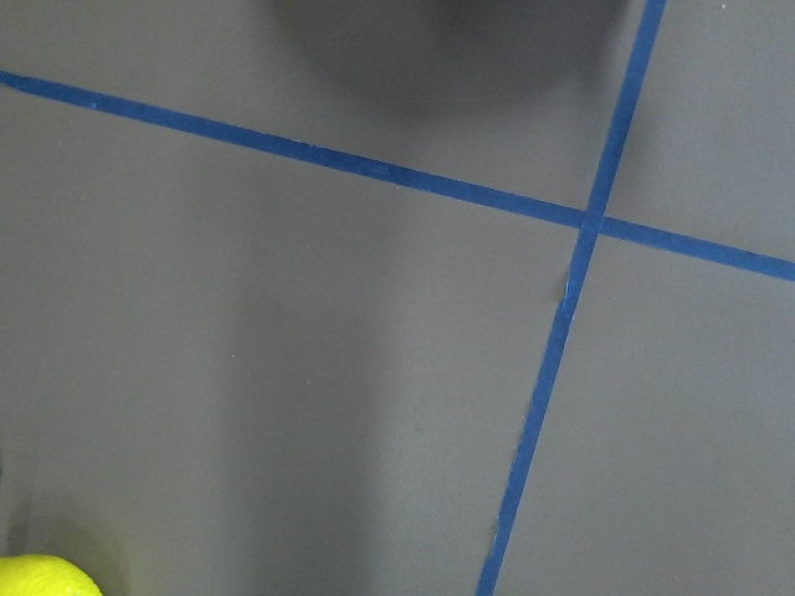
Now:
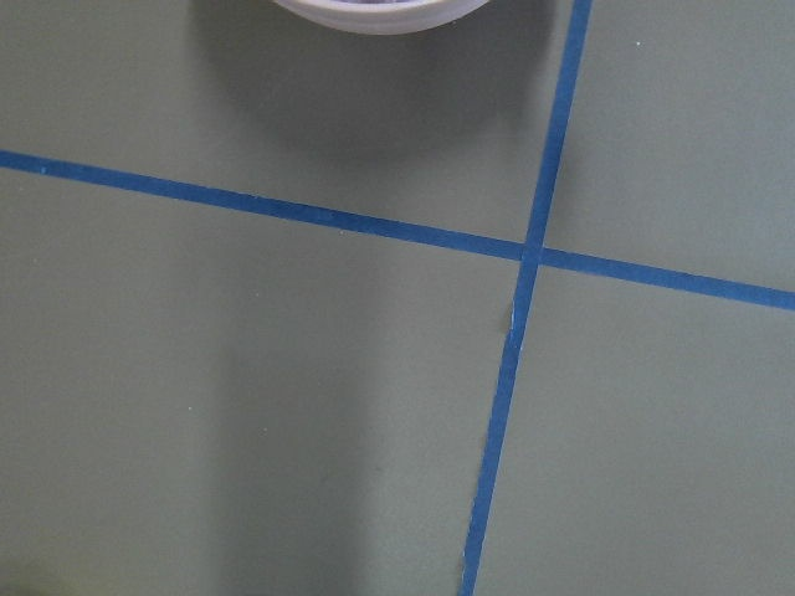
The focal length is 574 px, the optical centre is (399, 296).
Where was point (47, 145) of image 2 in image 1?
[99, 80]
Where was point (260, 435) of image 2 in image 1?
[302, 387]
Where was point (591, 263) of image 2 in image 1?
[653, 236]
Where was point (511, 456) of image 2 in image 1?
[552, 425]
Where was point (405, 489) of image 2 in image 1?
[444, 451]
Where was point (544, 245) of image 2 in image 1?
[606, 214]
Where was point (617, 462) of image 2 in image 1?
[660, 438]
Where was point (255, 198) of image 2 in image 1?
[310, 146]
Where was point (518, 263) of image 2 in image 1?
[577, 231]
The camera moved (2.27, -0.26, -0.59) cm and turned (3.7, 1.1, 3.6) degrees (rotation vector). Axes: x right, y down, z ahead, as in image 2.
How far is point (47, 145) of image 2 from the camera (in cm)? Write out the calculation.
Same point in image 1: (99, 80)
Lens distortion: small
Corrected for the turn = (99, 80) rotated by (-3.7, -1.1, -3.6) degrees = (80, 139)
Parallax in x = 80 - 47 = 33 px
Pixels from centre = 80 - 399 = -319 px
Depth = (focal length * move right - pixels from centre * move ahead) / parallax = (574 * 2.27 - (-319) * (-0.59)) / 33 = (1302.98 - 188.21) / 33 = 1114.77 / 33 = 33.8 cm
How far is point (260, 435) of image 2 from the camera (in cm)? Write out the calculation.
Same point in image 1: (302, 387)
Lens distortion: small
Corrected for the turn = (302, 387) rotated by (-3.7, -1.1, -3.6) degrees = (296, 432)
Parallax in x = 296 - 260 = 36 px
Pixels from centre = 296 - 399 = -103 px
Depth = (focal length * move right - pixels from centre * move ahead) / parallax = (574 * 2.27 - (-103) * (-0.59)) / 36 = (1302.98 - 60.77) / 36 = 1242.21 / 36 = 34.5 cm
